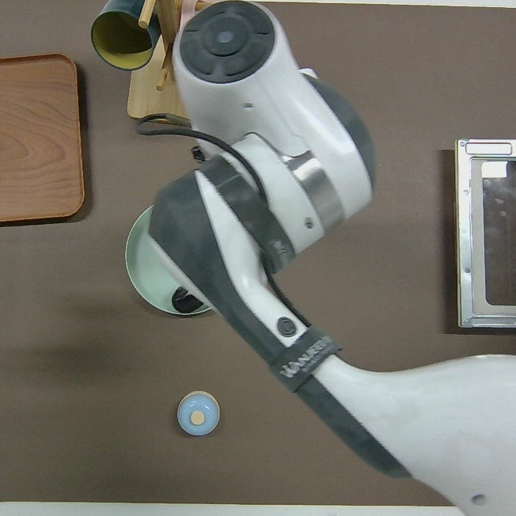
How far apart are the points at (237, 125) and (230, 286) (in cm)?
12.1
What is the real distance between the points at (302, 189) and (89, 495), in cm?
65.7
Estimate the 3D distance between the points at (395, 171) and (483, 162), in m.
0.133
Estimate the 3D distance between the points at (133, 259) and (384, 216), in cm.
40.2
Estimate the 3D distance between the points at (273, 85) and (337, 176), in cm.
7.7
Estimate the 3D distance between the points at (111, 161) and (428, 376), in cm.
64.9
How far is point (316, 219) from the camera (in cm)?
38.4
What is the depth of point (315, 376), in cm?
35.4
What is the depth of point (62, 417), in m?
0.833
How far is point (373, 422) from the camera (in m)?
0.341
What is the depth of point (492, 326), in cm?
83.0
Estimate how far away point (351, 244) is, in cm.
85.0
